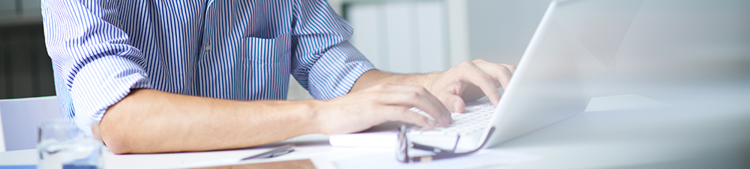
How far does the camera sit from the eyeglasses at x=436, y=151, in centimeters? Roughly 89.7 cm.
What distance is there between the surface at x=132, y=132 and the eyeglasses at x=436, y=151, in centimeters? Best guess: 51.6 cm.
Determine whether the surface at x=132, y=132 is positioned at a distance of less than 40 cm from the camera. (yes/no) no
